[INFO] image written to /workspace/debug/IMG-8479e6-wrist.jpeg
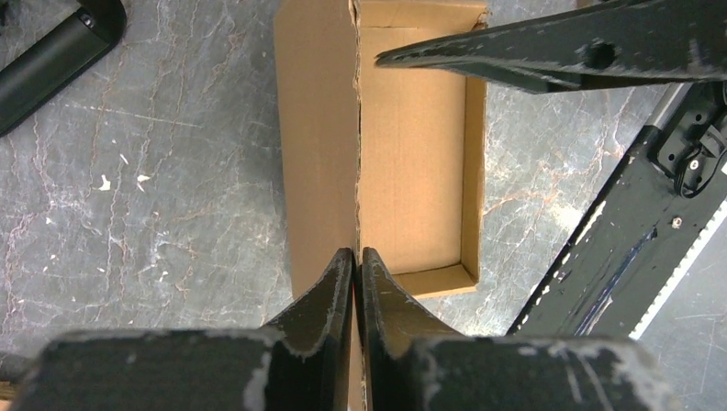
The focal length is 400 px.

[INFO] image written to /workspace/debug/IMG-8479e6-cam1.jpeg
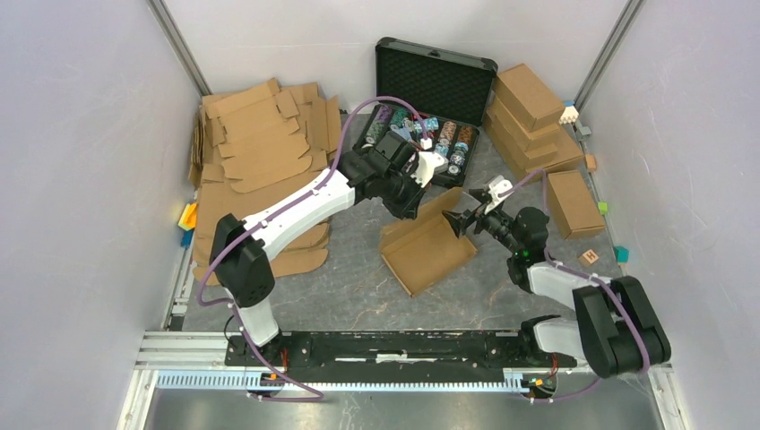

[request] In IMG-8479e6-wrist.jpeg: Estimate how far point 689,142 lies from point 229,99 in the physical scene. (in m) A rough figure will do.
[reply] ~0.39 m
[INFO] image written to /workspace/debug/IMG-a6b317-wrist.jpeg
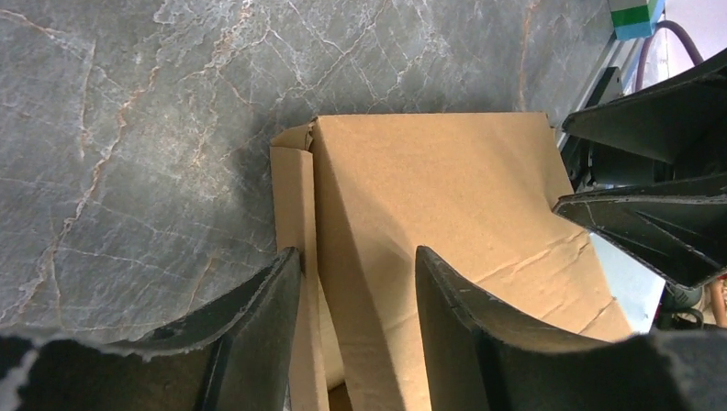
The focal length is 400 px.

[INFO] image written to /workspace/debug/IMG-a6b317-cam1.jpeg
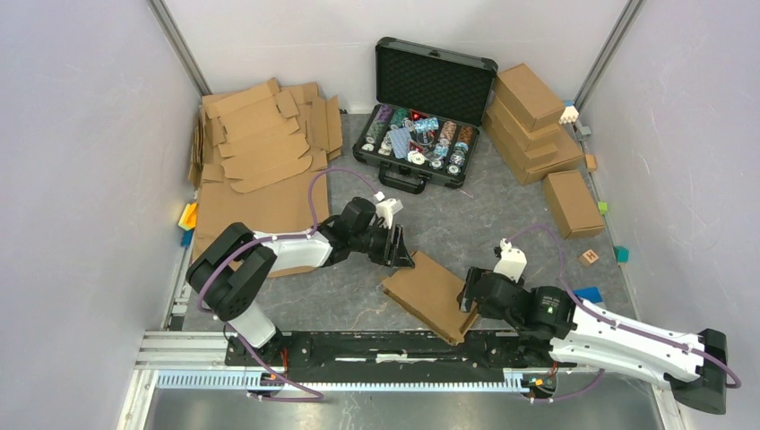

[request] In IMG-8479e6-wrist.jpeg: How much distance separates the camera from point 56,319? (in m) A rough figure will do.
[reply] ~0.29 m
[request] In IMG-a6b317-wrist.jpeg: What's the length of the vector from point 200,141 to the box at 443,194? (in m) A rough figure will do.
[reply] ~0.10 m
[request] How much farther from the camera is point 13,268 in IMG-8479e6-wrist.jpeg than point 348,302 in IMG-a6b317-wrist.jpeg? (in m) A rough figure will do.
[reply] 0.13 m
